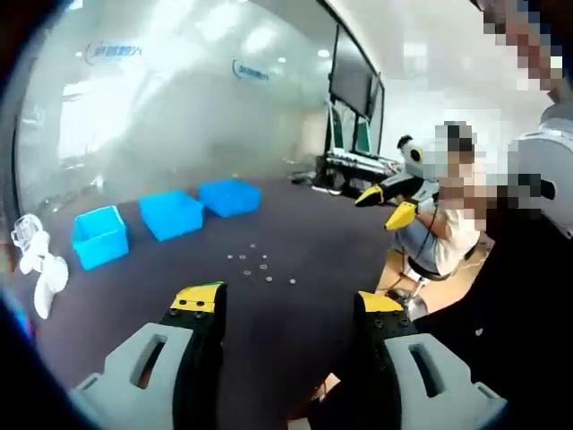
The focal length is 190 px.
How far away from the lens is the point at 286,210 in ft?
1.85

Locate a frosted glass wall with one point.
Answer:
[179, 107]

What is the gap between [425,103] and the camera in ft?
7.33

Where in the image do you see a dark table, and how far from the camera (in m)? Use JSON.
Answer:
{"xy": [304, 246], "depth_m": 0.376}

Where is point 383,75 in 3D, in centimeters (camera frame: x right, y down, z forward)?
(149.8, -218.3, 227.5)

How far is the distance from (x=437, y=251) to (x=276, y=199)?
2.755ft

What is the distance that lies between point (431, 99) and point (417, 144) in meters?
3.30

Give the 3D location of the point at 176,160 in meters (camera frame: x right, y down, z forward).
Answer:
(-0.431, -0.181, 0.602)

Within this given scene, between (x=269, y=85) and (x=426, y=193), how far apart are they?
0.90m

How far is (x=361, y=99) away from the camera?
3.053ft

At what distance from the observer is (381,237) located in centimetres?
43.2

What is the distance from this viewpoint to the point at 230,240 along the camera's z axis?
371 millimetres

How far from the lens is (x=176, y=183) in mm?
631

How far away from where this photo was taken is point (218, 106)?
0.66 metres

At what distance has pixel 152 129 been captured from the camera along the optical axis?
0.48 meters

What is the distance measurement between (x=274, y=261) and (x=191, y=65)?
0.73 m

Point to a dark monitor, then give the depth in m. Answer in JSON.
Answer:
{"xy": [349, 81], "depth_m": 0.738}

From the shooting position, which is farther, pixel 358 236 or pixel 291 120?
pixel 291 120

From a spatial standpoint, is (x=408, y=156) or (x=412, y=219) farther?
(x=408, y=156)

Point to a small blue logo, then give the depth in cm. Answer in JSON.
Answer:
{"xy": [252, 73], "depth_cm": 71.0}

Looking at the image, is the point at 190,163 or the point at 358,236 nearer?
the point at 358,236
